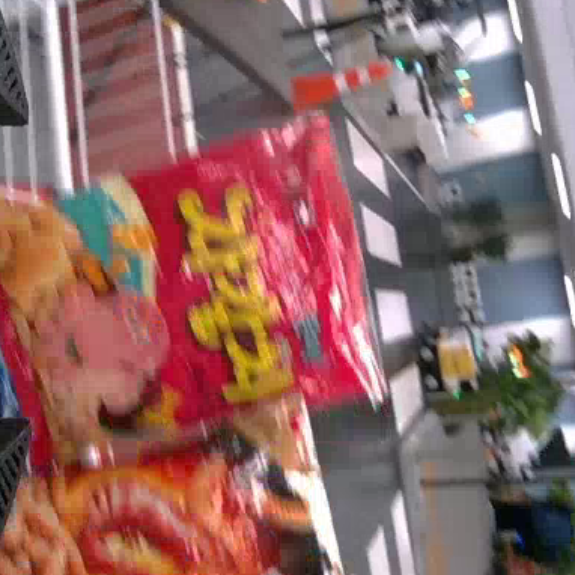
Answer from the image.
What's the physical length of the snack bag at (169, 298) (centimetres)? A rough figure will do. 23
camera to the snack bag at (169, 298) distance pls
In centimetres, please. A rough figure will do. 35
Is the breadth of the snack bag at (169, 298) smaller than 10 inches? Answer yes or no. yes
